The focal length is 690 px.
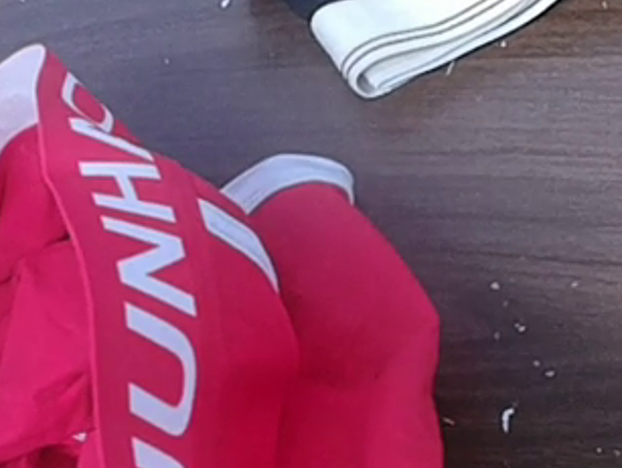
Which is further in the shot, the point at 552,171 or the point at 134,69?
the point at 134,69

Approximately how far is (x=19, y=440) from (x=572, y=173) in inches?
7.19

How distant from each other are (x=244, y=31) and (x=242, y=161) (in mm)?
65

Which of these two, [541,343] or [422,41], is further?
[422,41]

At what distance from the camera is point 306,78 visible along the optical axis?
0.250m

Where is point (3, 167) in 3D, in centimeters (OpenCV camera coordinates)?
(-9.1, -2.1, 18.9)

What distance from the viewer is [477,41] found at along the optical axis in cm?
22.6

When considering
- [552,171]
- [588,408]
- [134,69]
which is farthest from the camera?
[134,69]

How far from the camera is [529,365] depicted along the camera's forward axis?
179 mm

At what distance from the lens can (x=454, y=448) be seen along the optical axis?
176 mm

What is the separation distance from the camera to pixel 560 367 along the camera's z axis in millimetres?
177

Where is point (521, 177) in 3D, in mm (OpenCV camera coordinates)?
(65, -18, 205)

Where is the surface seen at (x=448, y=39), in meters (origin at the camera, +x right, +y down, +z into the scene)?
(0.045, -0.065, 0.220)

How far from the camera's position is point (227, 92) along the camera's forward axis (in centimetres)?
26.0

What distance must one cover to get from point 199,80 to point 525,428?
180 millimetres

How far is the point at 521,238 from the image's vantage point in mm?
197

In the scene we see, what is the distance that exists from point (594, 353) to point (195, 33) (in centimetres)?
20.3

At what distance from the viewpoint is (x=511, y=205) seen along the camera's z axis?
0.664ft

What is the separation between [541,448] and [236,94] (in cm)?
16.7

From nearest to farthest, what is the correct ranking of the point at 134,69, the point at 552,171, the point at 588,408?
1. the point at 588,408
2. the point at 552,171
3. the point at 134,69

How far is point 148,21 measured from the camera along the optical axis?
0.973 feet
